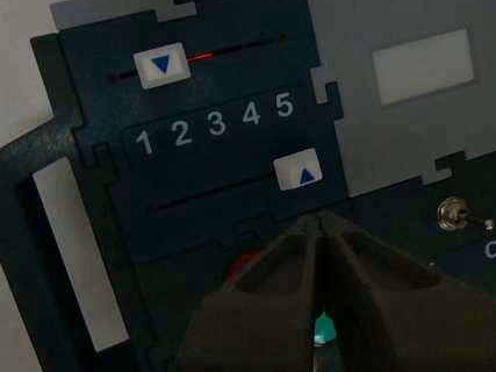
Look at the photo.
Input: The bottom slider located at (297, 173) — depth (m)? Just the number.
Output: 0.208
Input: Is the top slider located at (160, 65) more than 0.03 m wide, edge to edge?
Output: no
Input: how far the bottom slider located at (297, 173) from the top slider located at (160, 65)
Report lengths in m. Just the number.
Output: 0.069
